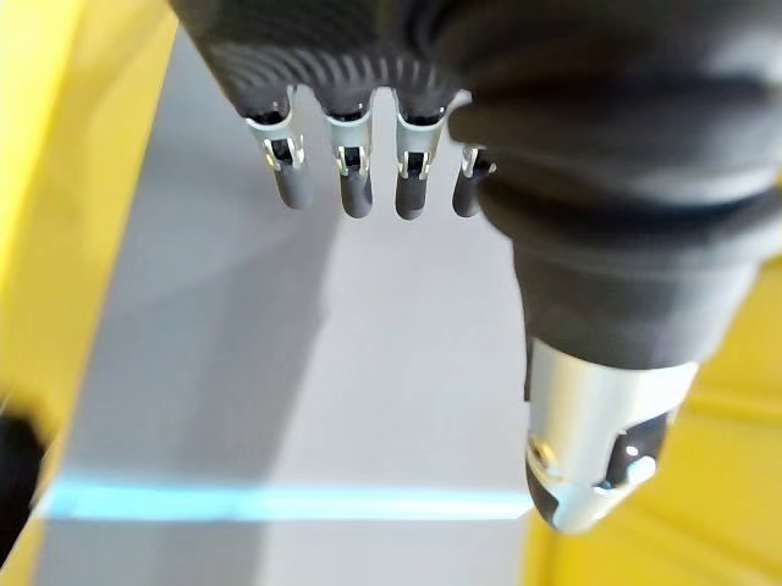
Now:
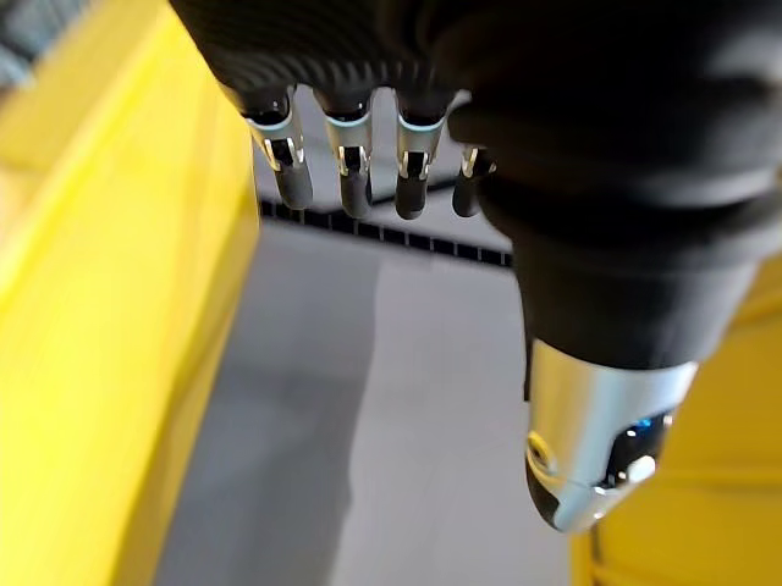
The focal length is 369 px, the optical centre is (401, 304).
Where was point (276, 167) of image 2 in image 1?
on the gripper
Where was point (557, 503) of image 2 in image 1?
on the gripper
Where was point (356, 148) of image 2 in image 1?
on the gripper
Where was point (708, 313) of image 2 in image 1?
on the gripper
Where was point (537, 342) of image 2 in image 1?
on the gripper
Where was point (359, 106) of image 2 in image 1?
on the gripper
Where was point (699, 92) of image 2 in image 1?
on the gripper
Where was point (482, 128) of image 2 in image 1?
on the gripper
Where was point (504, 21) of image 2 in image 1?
on the gripper
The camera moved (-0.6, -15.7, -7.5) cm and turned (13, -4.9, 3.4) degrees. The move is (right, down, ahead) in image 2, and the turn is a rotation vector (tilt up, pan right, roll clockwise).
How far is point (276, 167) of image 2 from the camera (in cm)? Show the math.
Same point in image 1: it moves with the camera, so can't triangulate
Estimated depth ≈ 15.1 cm
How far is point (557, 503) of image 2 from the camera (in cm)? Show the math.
Same point in image 1: it moves with the camera, so can't triangulate
Estimated depth ≈ 8.1 cm
